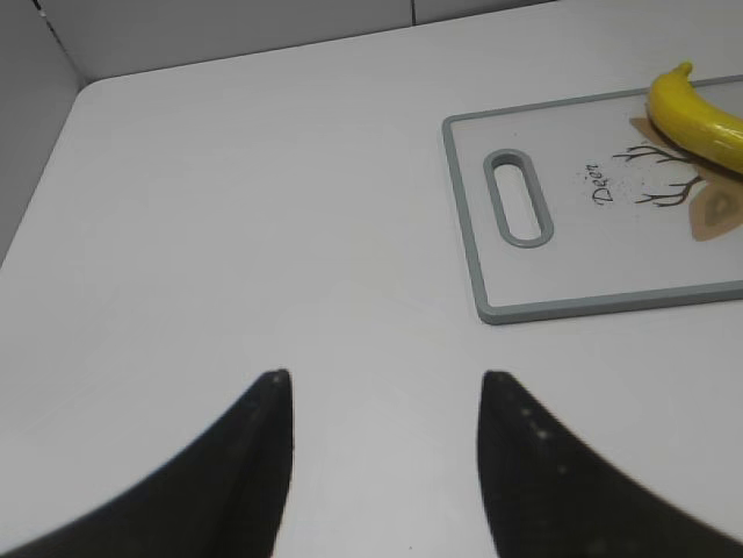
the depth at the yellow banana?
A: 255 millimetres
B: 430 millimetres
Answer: B: 430 millimetres
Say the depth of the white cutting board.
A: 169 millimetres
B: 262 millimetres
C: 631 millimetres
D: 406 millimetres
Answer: D: 406 millimetres
